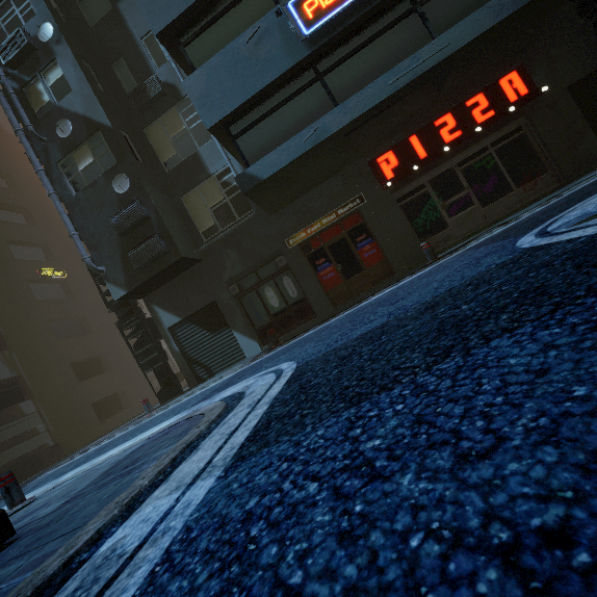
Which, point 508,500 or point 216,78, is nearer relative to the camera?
point 508,500

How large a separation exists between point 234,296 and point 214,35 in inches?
305

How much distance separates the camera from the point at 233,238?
12.0 meters

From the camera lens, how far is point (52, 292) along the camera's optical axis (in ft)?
74.8

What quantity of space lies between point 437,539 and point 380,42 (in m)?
10.5

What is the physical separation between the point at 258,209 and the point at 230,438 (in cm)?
1041

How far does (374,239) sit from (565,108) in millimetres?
6440

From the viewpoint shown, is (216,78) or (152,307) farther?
(152,307)

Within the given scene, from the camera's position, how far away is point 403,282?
8186 millimetres

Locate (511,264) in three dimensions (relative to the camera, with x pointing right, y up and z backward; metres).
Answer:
(1.91, 0.30, -3.09)

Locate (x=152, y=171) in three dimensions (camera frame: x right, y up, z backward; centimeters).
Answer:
(-543, 470, -1221)

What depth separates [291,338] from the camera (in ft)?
31.5

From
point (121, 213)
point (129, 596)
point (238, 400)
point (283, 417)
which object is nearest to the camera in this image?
point (129, 596)

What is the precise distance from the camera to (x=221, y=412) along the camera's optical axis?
11.8ft

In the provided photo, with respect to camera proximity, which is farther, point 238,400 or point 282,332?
point 282,332

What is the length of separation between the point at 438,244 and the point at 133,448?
1040cm

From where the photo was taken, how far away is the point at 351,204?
36.8 ft

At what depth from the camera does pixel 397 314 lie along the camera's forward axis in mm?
3766

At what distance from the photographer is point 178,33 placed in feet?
30.3

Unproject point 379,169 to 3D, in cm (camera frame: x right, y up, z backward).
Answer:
(256, 414, -1086)

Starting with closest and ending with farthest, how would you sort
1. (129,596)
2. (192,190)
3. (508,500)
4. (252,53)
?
(508,500) → (129,596) → (252,53) → (192,190)

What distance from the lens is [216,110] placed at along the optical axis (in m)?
8.84

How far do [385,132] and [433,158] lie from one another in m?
1.65
